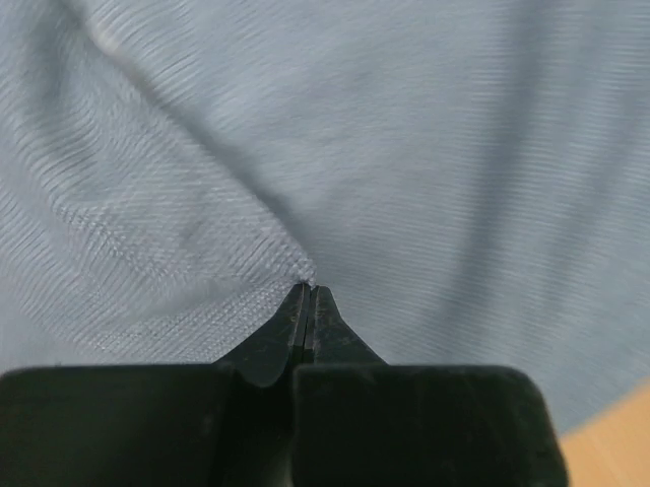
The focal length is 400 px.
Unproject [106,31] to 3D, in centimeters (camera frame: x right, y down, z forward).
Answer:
(-8.2, -8.0, 14.5)

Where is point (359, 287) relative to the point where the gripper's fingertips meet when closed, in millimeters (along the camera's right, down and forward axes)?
(20, 1, 32)

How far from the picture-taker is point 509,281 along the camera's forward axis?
0.18 meters

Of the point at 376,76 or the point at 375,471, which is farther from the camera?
the point at 376,76

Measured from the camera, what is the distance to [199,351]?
173mm

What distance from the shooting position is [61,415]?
32 millimetres

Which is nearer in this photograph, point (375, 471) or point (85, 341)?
point (375, 471)

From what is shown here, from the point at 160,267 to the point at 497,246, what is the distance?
144 mm

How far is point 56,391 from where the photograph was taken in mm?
34

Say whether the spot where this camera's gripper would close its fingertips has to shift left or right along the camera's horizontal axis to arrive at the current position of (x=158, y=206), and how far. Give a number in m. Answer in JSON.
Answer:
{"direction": "left", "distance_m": 0.060}

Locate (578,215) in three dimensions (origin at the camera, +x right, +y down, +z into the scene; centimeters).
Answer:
(11.0, -1.5, 17.3)

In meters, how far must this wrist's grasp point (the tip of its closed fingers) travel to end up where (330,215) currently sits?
0.04

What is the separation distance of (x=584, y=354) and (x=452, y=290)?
71 millimetres

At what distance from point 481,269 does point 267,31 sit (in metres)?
0.13

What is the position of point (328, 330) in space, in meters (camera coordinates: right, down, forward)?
(0.000, 0.020, 0.098)

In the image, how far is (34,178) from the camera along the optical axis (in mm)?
148

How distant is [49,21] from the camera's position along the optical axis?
14.4 cm

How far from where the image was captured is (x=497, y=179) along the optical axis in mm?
171

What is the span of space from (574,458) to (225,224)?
0.29 meters

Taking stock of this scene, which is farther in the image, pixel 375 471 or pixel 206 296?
pixel 206 296

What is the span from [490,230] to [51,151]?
0.18 metres

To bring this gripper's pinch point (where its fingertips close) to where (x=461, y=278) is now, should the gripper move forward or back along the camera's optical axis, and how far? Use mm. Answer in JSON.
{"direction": "forward", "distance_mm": 33}

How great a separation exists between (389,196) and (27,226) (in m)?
0.15

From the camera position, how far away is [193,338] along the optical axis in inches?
6.79

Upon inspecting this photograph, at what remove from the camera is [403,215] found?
0.562 ft
